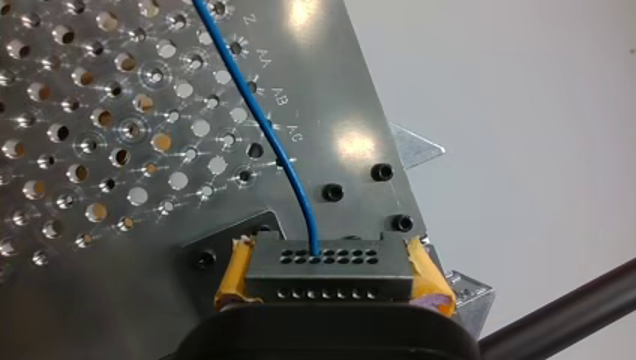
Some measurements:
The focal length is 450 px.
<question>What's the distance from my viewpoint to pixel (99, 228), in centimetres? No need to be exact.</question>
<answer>It's about 21 cm away.</answer>
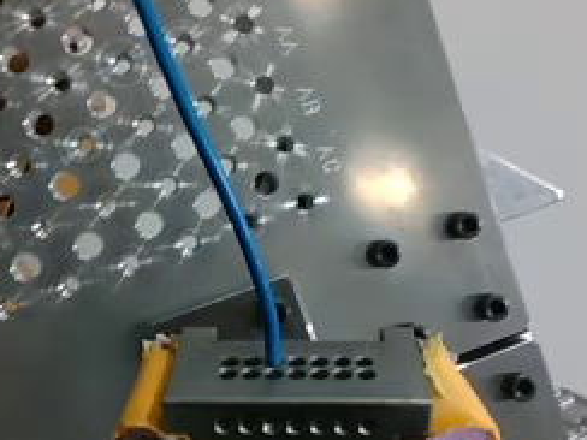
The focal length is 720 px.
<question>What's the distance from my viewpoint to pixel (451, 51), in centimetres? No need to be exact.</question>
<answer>It's about 27 cm away.</answer>
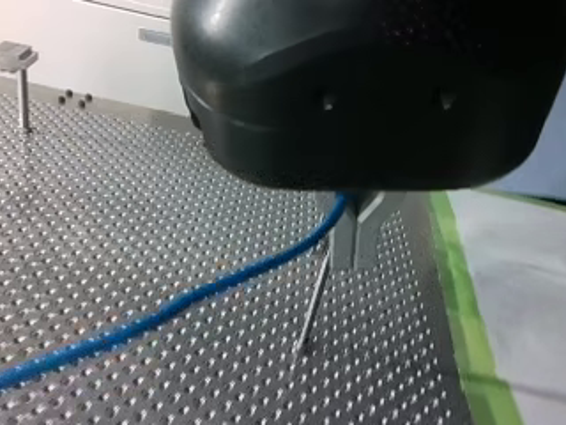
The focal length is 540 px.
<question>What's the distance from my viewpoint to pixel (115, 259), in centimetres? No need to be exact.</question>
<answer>It's about 55 cm away.</answer>
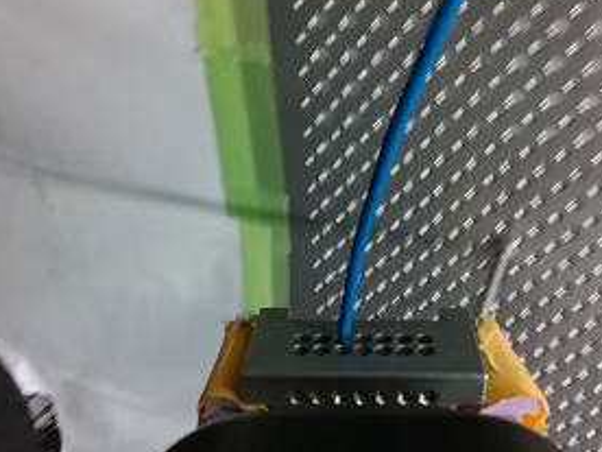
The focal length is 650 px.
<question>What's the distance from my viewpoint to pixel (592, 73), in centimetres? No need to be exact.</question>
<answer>It's about 35 cm away.</answer>
